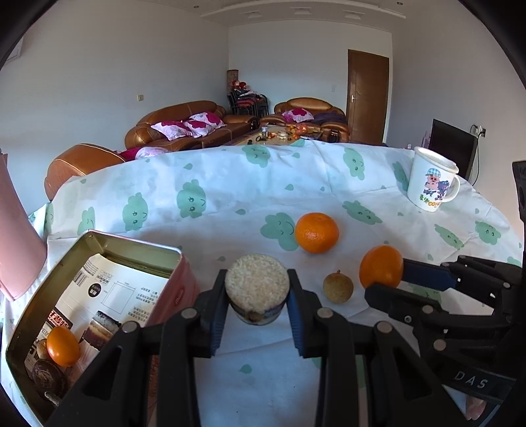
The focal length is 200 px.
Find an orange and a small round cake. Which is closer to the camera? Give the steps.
Orange: at (316, 233), depth ~ 19.0 cm
Small round cake: at (256, 280), depth ~ 9.7 cm
Compare the depths: 9.7 < 19.0
Closer: small round cake
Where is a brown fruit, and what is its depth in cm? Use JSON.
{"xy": [338, 288], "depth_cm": 14.6}
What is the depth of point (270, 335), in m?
0.137
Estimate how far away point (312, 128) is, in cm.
217.3
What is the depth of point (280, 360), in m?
0.120
